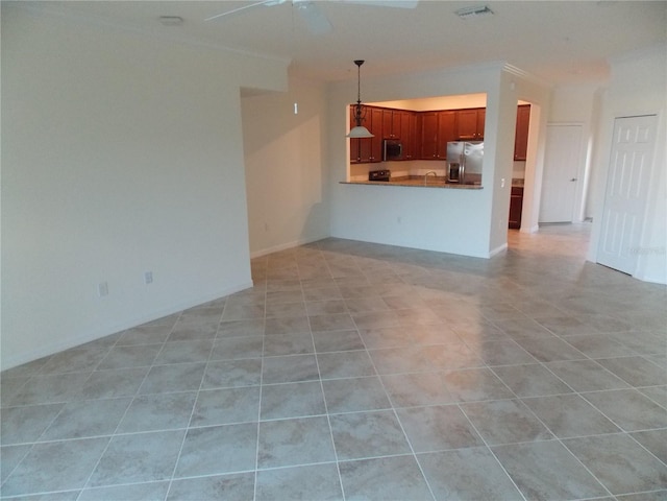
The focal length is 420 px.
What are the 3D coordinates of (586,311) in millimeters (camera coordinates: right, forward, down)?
(2483, 4082, 599)

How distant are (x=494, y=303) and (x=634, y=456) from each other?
2209mm

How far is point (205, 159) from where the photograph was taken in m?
4.29

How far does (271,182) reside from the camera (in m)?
6.29

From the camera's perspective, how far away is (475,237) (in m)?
6.05

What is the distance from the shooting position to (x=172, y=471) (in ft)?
6.95

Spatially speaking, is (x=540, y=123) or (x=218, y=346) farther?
(x=540, y=123)

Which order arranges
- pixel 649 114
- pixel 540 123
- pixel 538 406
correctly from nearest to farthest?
pixel 538 406 < pixel 649 114 < pixel 540 123

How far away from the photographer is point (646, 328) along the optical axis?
12.1 ft

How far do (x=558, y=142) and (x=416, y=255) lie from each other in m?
4.12

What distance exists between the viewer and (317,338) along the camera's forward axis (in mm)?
3578

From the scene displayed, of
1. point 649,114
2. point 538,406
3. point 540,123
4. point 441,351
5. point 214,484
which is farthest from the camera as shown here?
point 540,123

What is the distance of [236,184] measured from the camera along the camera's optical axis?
15.2 ft

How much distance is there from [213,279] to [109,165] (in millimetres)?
1574

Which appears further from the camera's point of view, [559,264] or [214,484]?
[559,264]

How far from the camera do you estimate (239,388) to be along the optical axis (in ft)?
9.34

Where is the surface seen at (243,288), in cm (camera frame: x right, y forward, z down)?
(-106, 489, 45)

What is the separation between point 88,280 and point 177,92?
1897 mm

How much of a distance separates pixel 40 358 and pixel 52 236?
970mm

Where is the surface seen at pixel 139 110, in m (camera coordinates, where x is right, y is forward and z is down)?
(-1.72, 3.69, -1.24)

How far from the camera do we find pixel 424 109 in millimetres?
8641

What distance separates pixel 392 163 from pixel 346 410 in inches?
269

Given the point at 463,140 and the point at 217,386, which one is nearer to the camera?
the point at 217,386
